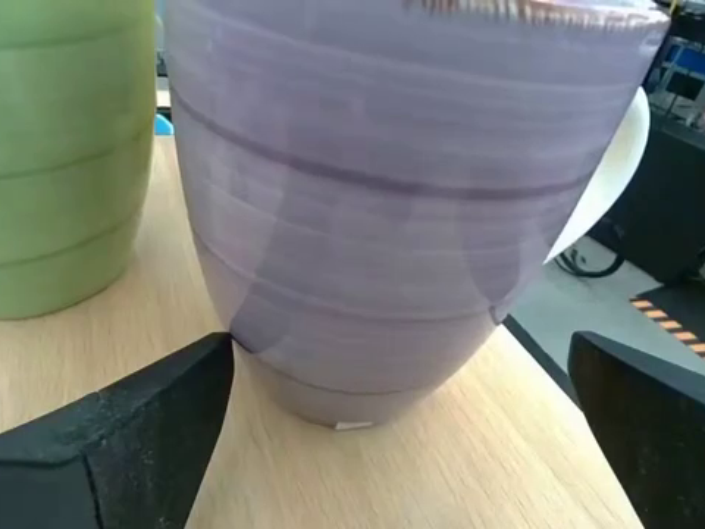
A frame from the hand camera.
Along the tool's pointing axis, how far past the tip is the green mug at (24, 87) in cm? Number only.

1.2

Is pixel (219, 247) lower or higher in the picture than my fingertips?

higher

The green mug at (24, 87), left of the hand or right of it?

left

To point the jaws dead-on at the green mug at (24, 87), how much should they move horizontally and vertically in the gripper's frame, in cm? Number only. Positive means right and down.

(-8.3, -5.6)

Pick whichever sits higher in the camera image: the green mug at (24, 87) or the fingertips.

the green mug at (24, 87)

